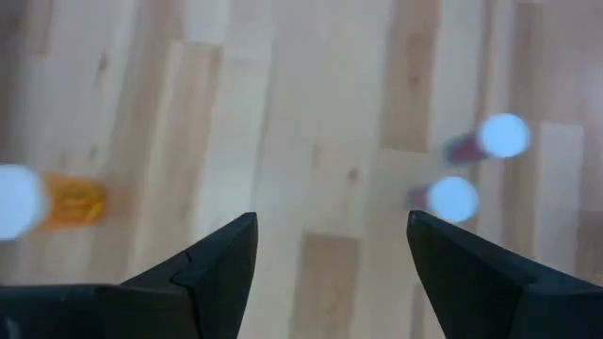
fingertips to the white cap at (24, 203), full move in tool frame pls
17.9 centimetres to the left; 2.5 centimetres down; 6.7 centimetres forward
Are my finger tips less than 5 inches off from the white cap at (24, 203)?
No
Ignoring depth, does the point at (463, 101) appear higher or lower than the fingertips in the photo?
Higher
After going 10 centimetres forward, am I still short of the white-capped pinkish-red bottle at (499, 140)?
No
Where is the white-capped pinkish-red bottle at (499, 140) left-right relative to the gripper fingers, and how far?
10.7 centimetres to the right
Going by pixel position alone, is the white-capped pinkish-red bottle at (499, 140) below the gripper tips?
No
